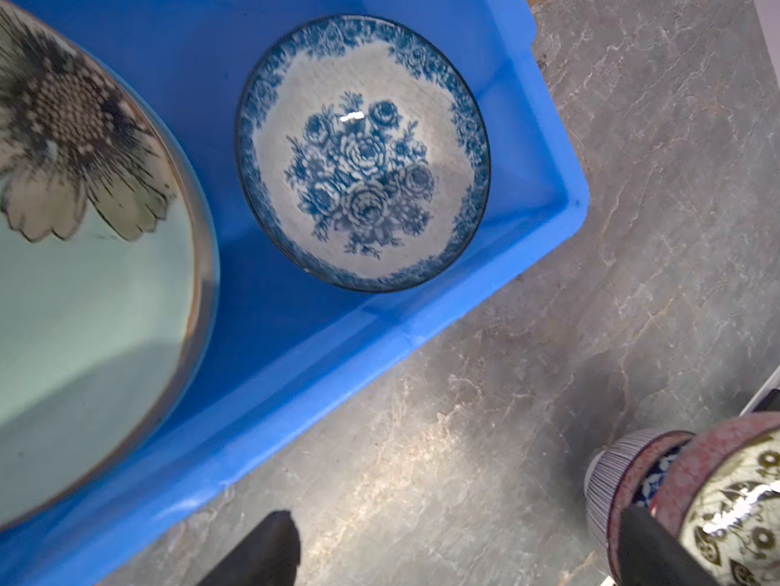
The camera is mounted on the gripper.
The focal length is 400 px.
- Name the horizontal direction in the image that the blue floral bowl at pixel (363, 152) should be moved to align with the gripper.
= right
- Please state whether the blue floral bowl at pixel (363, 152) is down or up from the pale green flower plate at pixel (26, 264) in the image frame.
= up
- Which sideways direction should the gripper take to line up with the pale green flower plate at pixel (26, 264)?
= left
